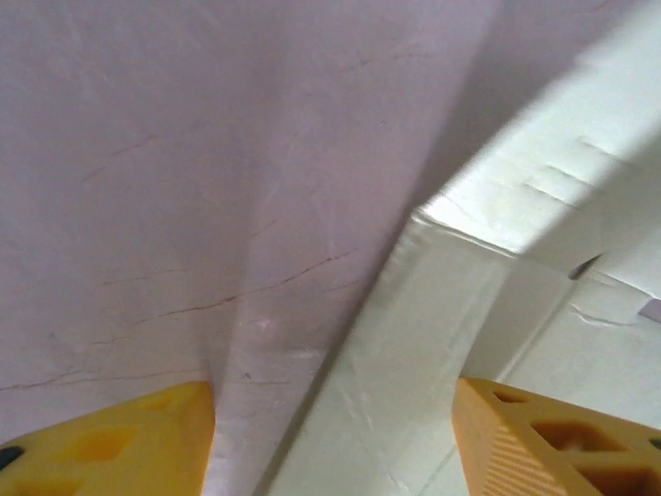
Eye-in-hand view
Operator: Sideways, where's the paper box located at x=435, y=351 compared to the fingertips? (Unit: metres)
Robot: right 0.02 metres
